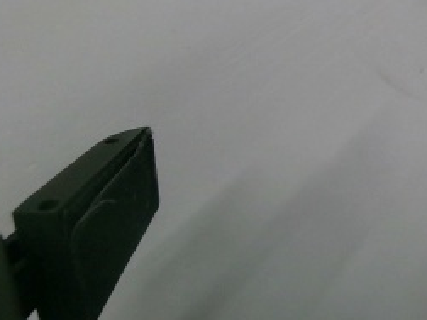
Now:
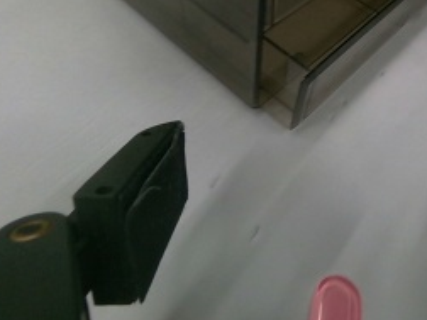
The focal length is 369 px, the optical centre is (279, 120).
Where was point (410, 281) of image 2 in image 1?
out of view
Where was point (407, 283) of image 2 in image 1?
out of view
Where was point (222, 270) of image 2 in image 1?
out of view
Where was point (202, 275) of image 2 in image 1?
out of view
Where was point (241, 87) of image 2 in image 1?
out of view
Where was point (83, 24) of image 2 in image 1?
out of view
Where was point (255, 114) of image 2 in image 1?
out of view
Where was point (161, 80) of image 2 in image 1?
out of view
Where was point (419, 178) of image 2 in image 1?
out of view
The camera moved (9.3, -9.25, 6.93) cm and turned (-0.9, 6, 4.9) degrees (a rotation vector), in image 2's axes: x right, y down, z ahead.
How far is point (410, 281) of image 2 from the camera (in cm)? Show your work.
Match in image 1: out of view, so can't triangulate
Estimated depth ~ 12.0 cm
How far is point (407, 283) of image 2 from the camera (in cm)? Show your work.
Match in image 1: out of view, so can't triangulate
Estimated depth ~ 12.0 cm
